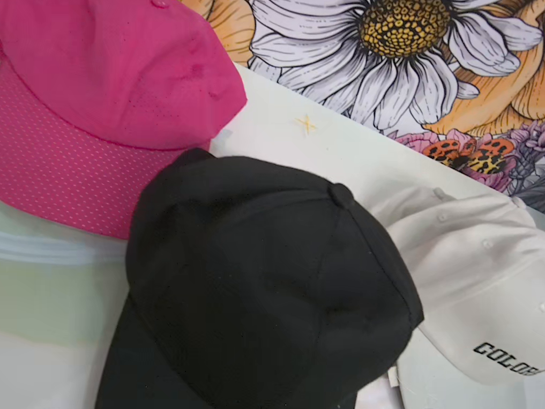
Estimate the real-world distance between the spot at pixel (120, 105) and the black cap located at (244, 337). Measure in centimeters. Just the number. 18.5
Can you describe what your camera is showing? Three caps, one pink, one black and one off-white with dark lettering, lie on a pale surface next to a colourful floral print.
Need the closer of the pink cap located at (104, 86) and the black cap located at (244, 337) to the camera. black cap
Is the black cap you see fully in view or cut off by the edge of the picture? The black cap is cut off by the bottom edge of the picture.
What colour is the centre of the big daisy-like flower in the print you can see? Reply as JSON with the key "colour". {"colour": "yellow"}
